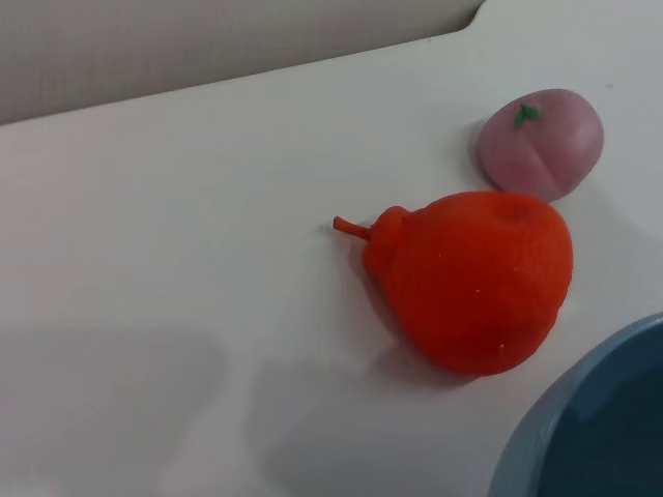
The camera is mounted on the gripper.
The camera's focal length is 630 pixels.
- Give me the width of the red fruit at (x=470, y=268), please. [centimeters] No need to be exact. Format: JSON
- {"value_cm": 8}
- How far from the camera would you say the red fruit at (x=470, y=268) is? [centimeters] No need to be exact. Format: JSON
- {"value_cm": 25}
